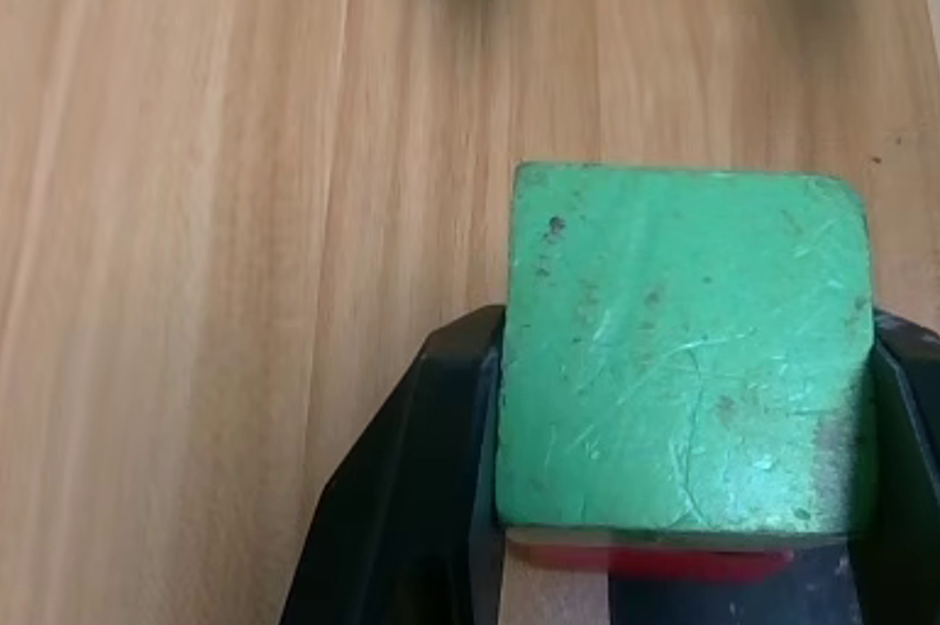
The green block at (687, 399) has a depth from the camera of 4.2 inches.
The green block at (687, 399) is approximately 1.6 inches in width.
